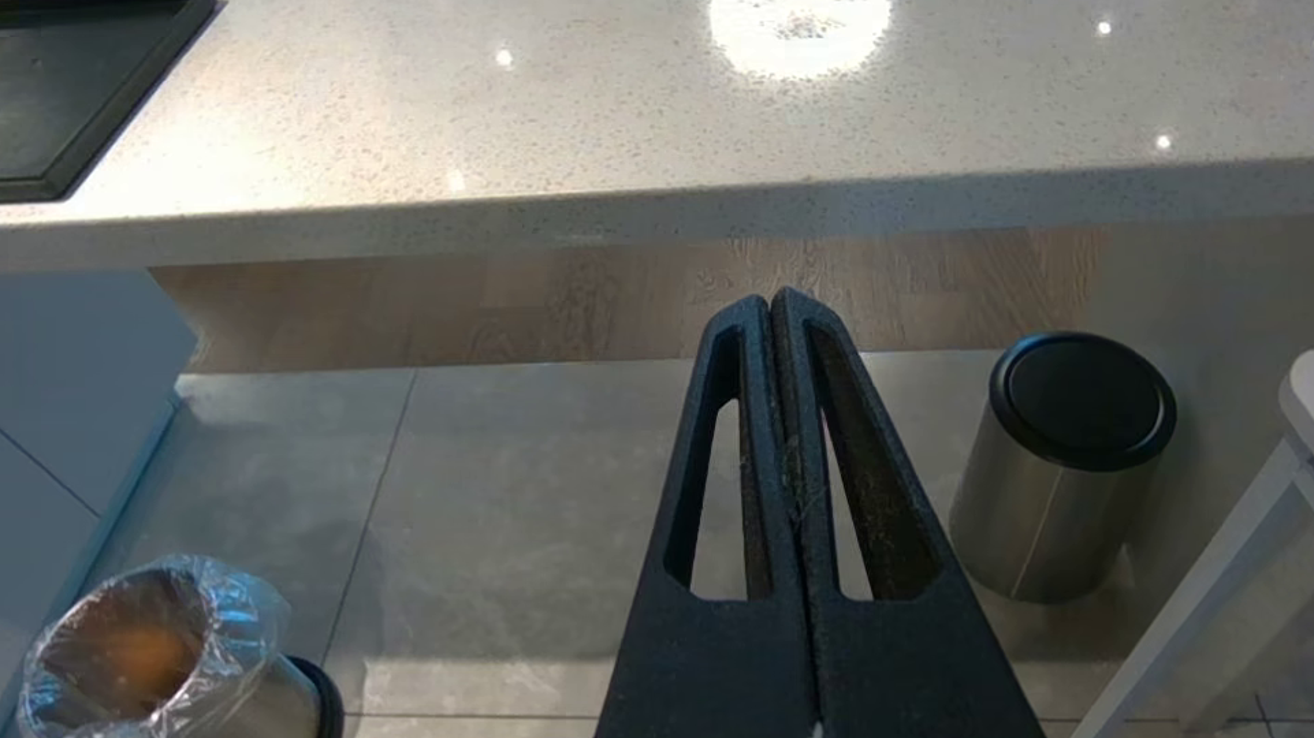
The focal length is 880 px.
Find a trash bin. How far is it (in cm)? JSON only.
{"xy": [1076, 424], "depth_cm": 96.7}
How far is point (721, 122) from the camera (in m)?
0.50
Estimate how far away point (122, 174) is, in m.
0.52
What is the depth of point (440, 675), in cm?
114.3
